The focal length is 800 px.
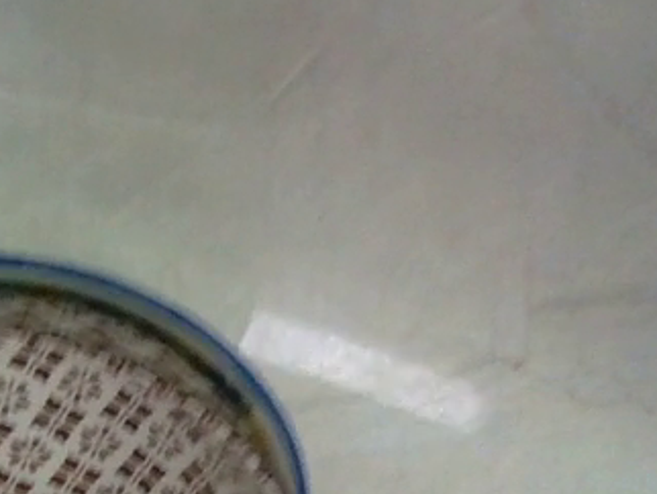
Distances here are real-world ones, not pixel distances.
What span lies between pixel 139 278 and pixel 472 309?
88 mm

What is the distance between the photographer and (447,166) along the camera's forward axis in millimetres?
199

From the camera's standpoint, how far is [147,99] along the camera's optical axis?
0.179 meters

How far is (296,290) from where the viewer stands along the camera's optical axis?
205mm

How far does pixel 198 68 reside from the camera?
0.178m

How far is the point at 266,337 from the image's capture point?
20.8 cm

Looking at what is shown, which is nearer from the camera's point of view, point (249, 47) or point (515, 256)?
point (249, 47)

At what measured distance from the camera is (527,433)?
0.781ft

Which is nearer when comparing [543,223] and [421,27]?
[421,27]

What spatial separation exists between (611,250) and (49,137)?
14.5 centimetres

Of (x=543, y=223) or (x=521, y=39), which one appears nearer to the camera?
(x=521, y=39)

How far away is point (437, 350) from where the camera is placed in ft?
0.723

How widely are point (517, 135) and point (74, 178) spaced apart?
0.106 meters

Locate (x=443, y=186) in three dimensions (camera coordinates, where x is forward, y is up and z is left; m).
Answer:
(0.201, 0.015, -0.028)

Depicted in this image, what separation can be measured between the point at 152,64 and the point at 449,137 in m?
0.072

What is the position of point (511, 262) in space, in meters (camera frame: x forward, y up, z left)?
(0.213, -0.004, -0.048)

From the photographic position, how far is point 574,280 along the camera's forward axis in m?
0.219

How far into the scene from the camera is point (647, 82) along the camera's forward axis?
0.654 feet

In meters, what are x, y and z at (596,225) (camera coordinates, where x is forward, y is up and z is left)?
(0.213, 0.005, -0.070)

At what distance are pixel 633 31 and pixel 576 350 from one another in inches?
3.43

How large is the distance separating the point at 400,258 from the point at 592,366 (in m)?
0.070
